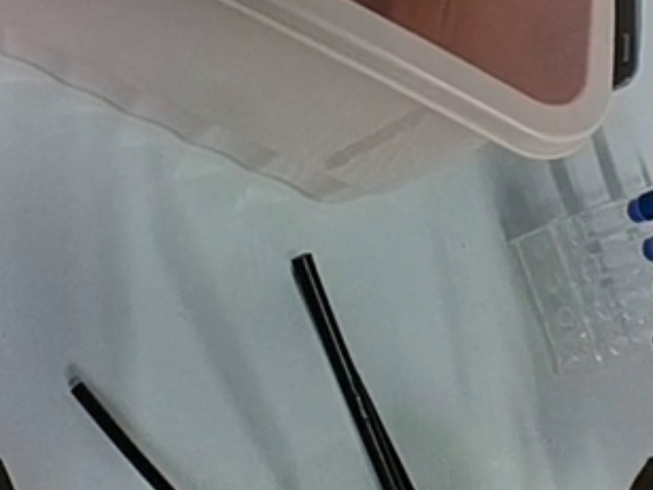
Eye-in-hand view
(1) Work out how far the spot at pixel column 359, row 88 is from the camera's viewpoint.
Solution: About 21.0 centimetres
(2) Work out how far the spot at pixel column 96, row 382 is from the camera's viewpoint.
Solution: About 26.6 centimetres
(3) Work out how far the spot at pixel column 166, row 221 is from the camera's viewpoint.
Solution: About 29.4 centimetres
